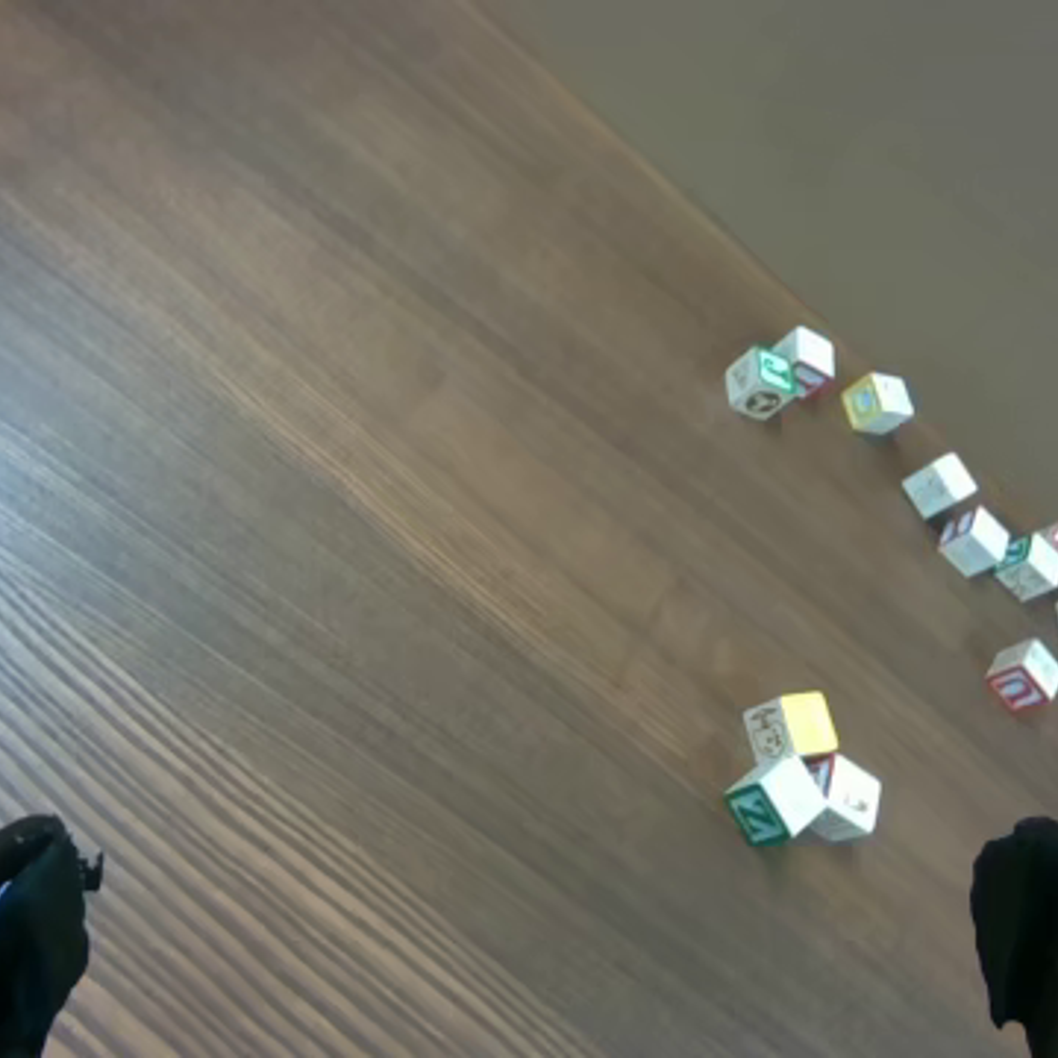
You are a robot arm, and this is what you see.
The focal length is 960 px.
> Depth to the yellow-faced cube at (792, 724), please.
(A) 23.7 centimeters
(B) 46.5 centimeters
B
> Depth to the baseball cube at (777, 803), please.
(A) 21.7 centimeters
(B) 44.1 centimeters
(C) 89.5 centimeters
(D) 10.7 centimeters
B
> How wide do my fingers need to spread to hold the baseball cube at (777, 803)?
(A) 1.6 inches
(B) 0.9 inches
A
